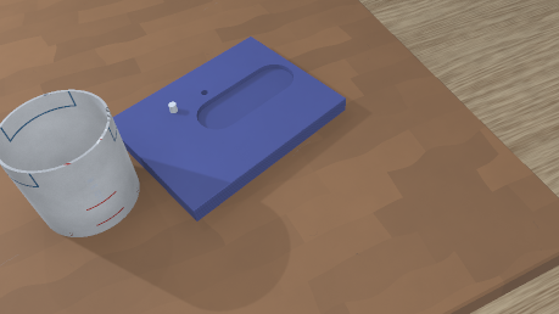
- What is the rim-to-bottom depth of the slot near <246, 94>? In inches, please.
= 0.2
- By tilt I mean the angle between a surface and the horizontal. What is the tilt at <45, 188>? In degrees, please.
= 90
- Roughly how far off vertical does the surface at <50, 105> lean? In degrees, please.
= 0
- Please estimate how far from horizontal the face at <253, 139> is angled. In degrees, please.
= 0
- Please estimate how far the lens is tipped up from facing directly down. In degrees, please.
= 40
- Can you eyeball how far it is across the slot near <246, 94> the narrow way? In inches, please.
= 1.6
